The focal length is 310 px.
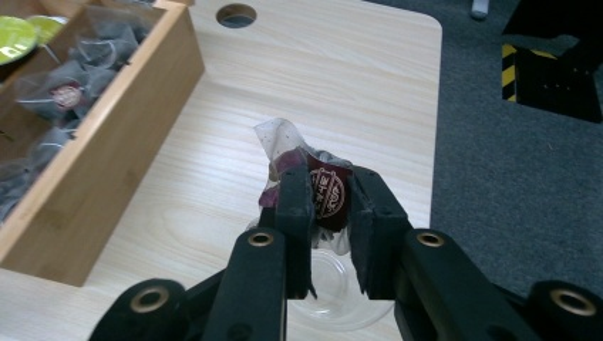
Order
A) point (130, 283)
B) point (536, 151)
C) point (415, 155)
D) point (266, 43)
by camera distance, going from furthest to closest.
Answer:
point (536, 151)
point (266, 43)
point (415, 155)
point (130, 283)

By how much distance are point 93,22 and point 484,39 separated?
4.962 feet

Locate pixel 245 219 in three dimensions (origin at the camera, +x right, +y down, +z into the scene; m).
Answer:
(-0.045, 0.040, 0.251)

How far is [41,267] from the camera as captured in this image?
0.600ft

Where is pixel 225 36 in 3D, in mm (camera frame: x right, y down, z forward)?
(-88, -156, 358)

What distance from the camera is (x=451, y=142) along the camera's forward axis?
1.063 m

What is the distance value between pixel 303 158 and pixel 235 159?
0.570 ft

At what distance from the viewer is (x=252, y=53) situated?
34.6 cm

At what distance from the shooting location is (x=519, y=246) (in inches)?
35.27

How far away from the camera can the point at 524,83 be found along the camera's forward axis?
1.196m

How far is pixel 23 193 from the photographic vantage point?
0.675 ft

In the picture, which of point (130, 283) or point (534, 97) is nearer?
point (130, 283)

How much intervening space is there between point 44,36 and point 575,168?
1378 millimetres

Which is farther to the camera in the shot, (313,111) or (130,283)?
(313,111)

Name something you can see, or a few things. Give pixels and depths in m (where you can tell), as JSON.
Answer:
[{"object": "counter", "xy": [342, 85], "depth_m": 0.328}, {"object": "small clear glass cup", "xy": [334, 283]}, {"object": "tea bag", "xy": [323, 186], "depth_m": 0.104}]

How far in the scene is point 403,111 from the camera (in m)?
0.316

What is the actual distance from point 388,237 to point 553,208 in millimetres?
1173

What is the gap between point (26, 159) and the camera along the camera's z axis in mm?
232
